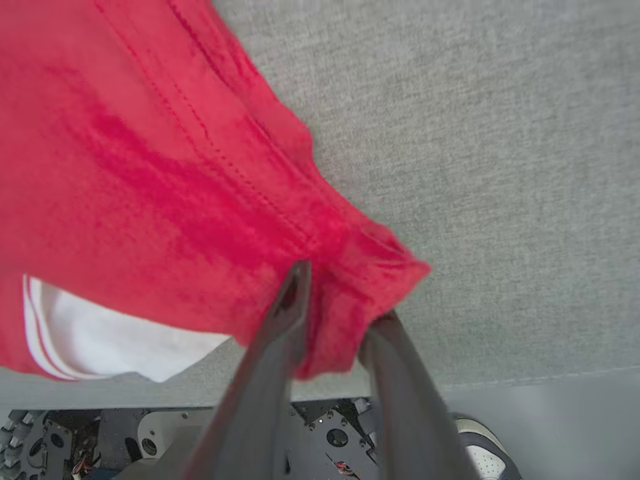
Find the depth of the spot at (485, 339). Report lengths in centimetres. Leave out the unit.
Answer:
12.6
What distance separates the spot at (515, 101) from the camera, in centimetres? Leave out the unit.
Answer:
10.2
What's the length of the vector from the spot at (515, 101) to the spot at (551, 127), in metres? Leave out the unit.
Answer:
0.014
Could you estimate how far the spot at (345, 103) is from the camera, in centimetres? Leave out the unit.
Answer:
10.8
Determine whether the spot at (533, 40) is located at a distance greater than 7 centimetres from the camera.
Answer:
Yes.
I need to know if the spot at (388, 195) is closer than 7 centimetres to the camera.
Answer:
No.
